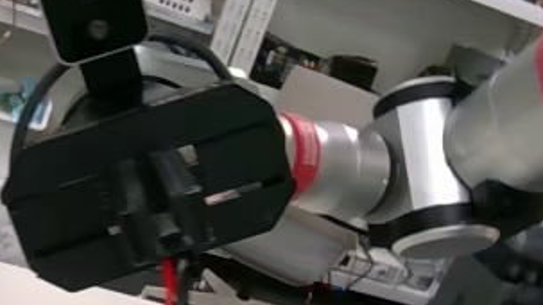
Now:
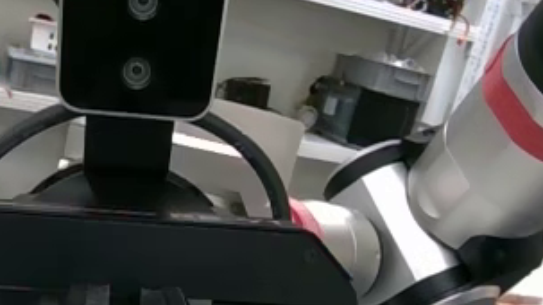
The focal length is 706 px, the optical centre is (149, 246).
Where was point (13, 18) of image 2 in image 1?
out of view
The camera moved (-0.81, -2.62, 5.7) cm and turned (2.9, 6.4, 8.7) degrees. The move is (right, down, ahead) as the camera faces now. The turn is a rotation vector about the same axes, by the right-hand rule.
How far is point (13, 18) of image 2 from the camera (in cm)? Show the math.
Match in image 1: out of view, so can't triangulate
Depth ≈ 279.1 cm
